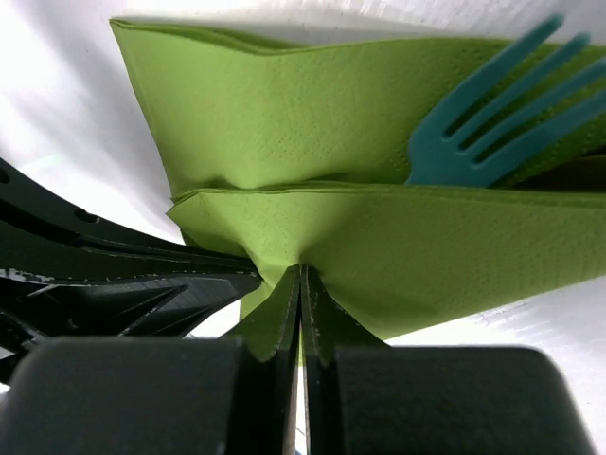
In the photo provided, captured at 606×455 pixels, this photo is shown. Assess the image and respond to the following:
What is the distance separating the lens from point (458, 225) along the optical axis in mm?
98

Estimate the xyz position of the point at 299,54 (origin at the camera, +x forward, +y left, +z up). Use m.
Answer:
(0.098, 0.001, 0.048)

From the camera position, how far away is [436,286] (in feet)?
0.378

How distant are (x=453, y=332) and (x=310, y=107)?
0.095 meters

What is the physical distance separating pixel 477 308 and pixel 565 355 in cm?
3.3

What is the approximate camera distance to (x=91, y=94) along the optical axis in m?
0.183

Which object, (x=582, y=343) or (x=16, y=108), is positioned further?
(x=16, y=108)

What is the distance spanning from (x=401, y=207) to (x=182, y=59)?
0.289ft

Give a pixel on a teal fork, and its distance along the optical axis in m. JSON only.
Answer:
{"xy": [476, 145], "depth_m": 0.088}

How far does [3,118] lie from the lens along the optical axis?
279mm

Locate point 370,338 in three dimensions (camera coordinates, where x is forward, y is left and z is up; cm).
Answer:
(7.9, -1.4, -2.3)

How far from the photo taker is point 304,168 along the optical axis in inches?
4.93

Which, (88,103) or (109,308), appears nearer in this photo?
(109,308)

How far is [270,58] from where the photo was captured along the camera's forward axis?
0.343ft

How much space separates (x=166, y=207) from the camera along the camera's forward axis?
0.693 feet

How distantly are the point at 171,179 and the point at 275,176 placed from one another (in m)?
0.077

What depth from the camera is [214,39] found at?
0.113 metres

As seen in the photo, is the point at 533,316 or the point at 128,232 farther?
the point at 128,232
